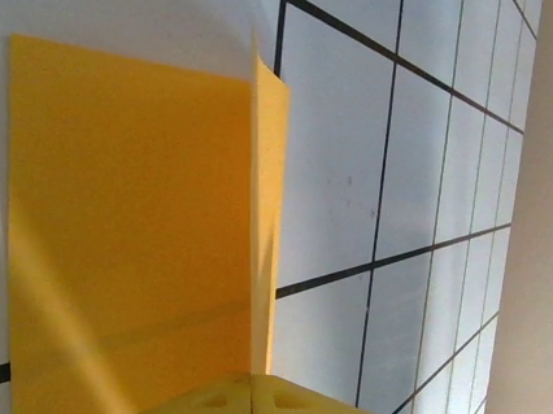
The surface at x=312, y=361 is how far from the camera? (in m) 0.214
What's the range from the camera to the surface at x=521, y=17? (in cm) 48.9
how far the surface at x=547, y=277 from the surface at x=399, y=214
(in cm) 43.7
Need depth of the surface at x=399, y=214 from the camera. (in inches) 11.0
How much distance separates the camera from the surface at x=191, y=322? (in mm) 145
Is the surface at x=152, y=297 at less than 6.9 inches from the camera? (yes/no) yes
